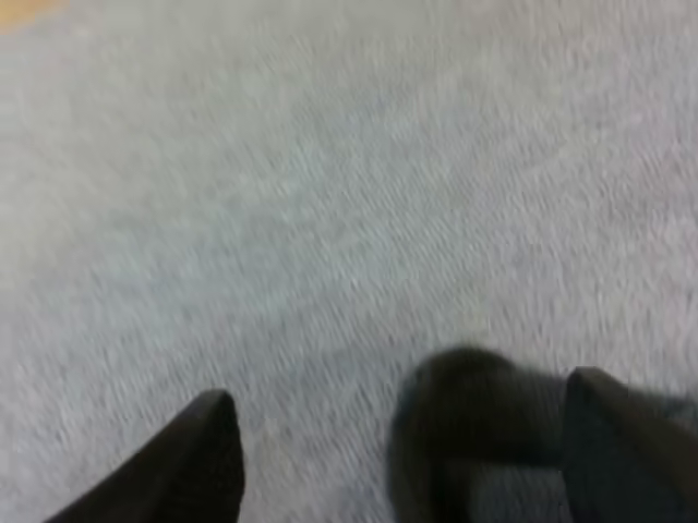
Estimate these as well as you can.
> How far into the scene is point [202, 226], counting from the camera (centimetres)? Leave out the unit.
23.7
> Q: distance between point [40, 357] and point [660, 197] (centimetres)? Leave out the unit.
21.3
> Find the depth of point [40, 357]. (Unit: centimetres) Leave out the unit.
22.4
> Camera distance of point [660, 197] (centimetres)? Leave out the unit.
22.2
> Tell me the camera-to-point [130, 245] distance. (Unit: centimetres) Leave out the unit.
23.8
